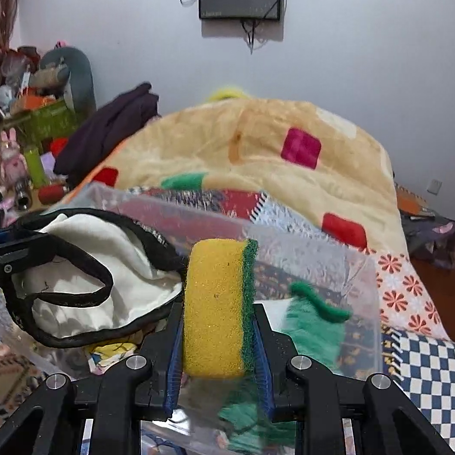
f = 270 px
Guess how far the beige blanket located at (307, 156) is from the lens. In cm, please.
53.9 cm
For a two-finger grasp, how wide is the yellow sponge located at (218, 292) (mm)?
28 mm
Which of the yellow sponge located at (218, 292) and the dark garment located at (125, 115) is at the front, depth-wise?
the yellow sponge
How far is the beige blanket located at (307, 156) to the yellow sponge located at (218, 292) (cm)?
52.5 cm
